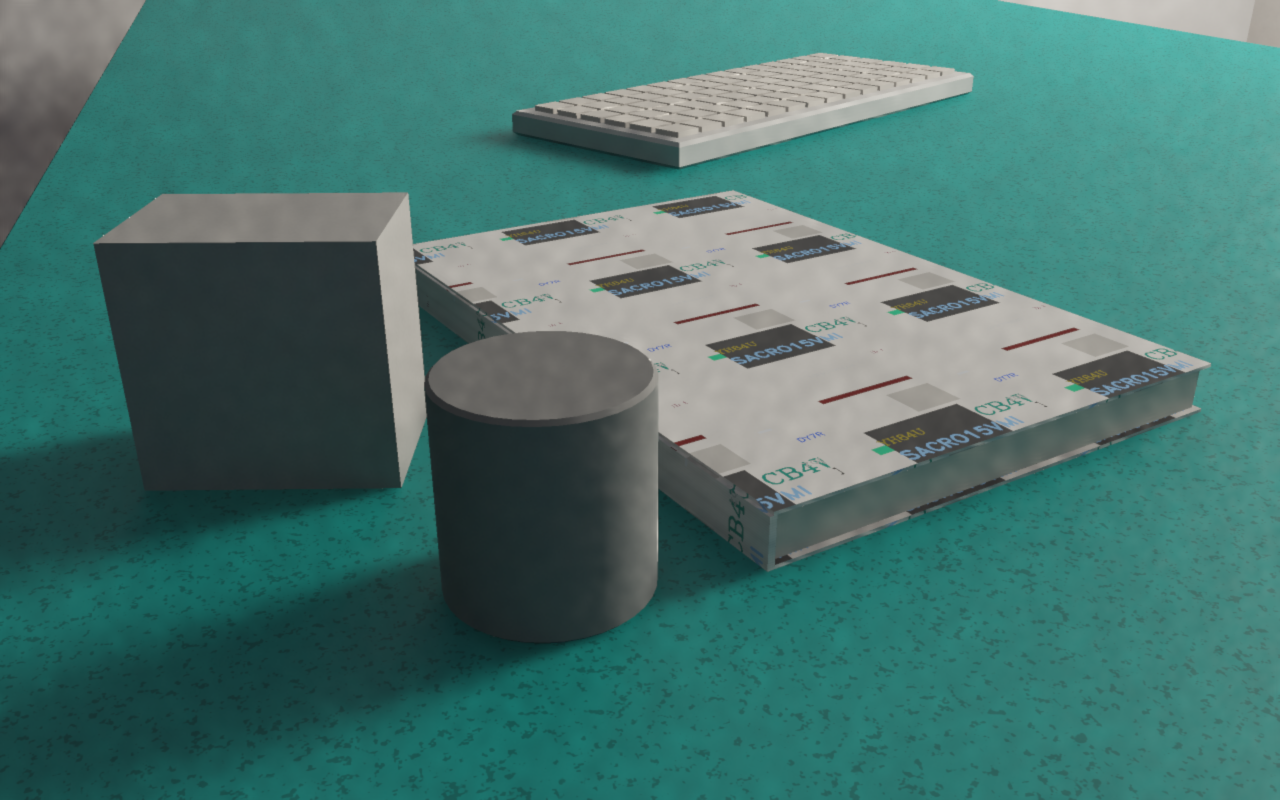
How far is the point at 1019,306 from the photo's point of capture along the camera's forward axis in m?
0.366

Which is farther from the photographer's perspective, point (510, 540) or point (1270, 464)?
point (1270, 464)

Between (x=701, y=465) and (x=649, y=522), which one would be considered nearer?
(x=649, y=522)

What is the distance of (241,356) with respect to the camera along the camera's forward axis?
0.275 m

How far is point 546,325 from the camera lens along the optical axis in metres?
0.352

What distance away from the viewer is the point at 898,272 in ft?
1.302

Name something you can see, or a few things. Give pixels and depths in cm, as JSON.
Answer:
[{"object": "cylinder", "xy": [545, 483], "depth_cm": 21.6}, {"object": "book", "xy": [812, 362], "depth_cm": 32.5}]

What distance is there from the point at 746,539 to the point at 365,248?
10.9cm

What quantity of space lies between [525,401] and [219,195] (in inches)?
5.19

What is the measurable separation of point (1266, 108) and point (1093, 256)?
380 millimetres

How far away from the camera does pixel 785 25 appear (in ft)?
3.740

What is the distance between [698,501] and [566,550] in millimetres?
59

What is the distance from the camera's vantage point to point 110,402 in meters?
0.338

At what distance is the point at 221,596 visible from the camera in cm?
24.7

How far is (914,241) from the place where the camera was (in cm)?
48.1

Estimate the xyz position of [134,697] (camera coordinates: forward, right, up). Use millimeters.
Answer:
(217, -95, -56)

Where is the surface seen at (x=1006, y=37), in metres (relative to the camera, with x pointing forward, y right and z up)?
(1.055, 0.334, 0.331)

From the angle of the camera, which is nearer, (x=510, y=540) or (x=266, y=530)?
(x=510, y=540)
